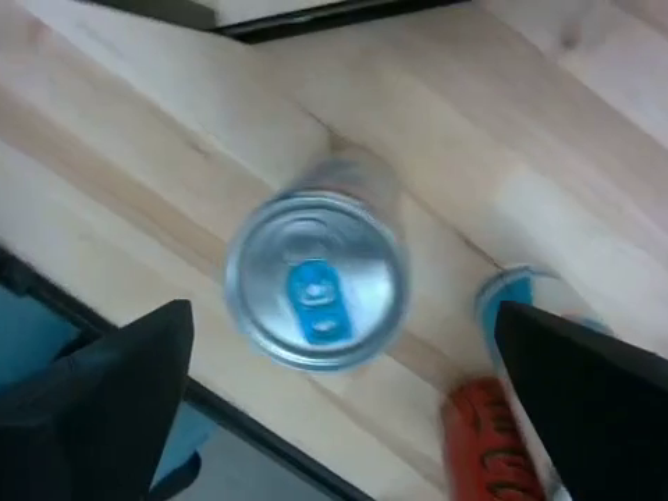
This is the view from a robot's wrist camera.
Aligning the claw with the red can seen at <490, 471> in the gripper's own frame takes 7 cm to the right and 11 cm down.
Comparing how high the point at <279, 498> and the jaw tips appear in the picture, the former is lower.
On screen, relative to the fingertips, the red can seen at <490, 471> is lower.
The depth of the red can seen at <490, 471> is 21 cm.
